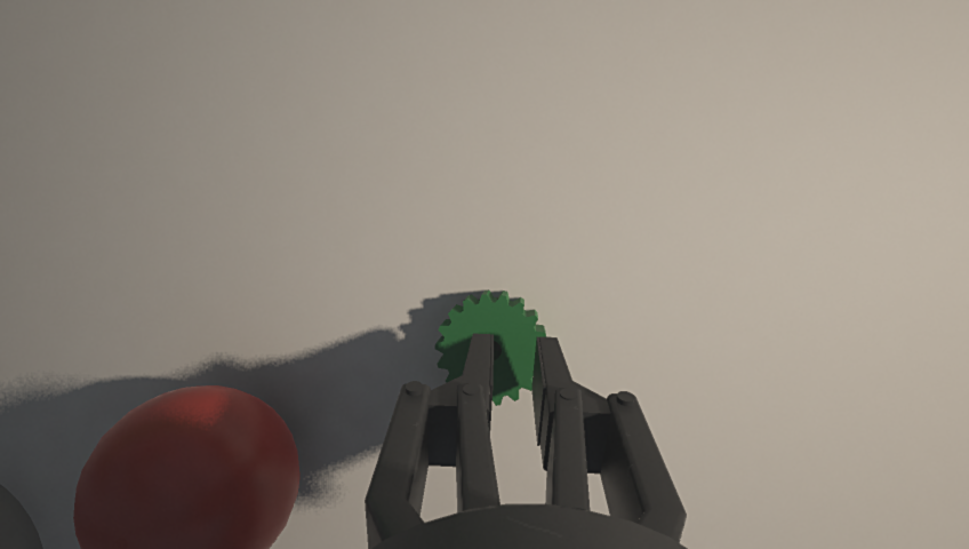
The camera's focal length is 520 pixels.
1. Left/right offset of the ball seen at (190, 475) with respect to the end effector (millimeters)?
95 mm to the left.
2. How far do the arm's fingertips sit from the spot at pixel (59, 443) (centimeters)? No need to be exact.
20 cm.
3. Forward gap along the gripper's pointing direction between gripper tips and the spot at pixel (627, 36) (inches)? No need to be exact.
2 in.
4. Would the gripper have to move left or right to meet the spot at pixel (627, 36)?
Right.
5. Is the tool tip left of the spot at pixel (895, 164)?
Yes.
